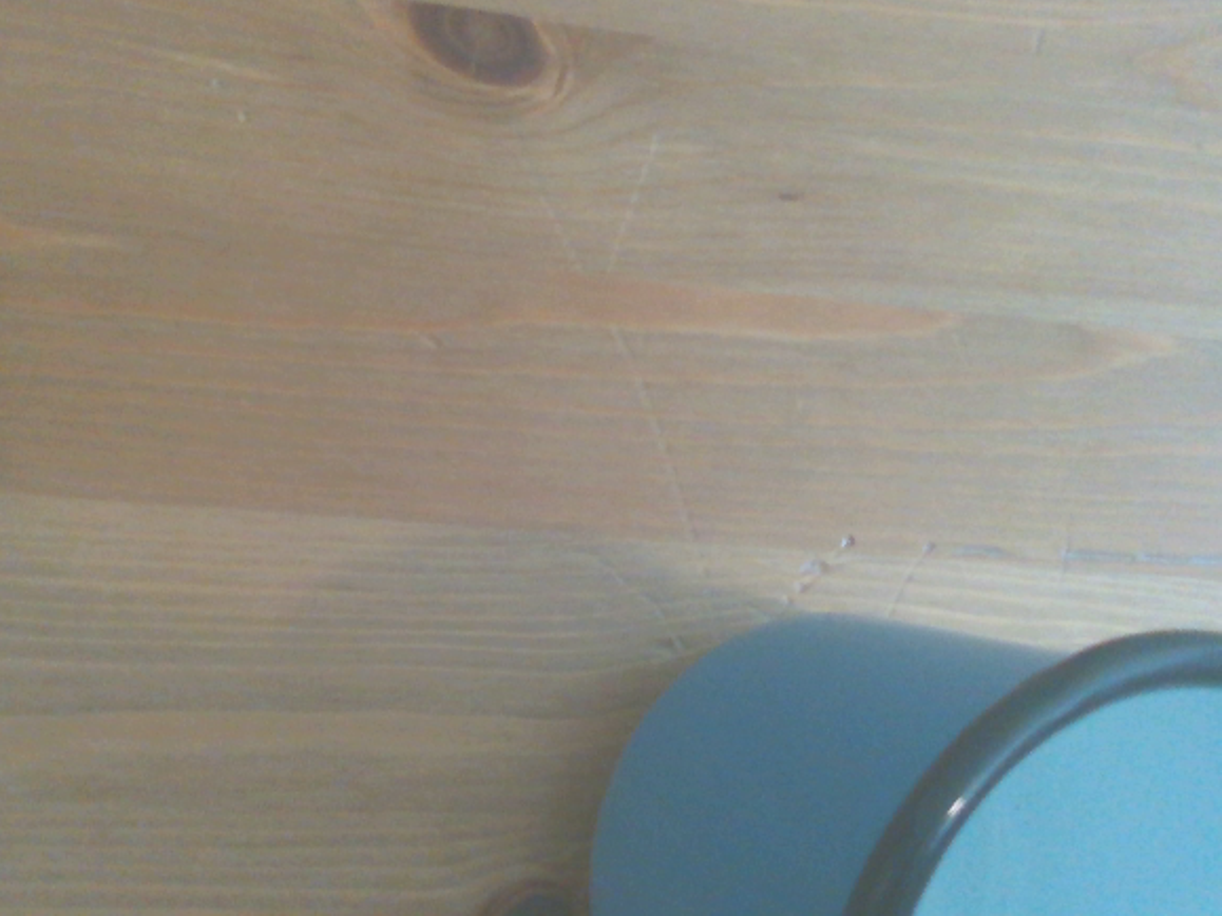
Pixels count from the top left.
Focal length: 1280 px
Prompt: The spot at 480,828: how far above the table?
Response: 0.0 cm

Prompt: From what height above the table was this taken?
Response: 21.6 cm

